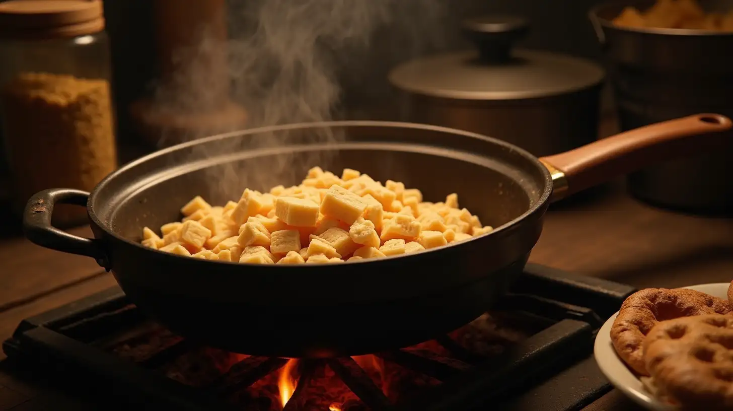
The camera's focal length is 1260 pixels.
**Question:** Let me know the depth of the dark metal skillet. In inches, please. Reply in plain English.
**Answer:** It's 28.0 inches away.

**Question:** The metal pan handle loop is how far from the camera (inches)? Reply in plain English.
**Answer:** 30.2 inches.

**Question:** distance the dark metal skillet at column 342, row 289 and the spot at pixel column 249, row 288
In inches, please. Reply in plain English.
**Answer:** Straight line: 2.1 inches.

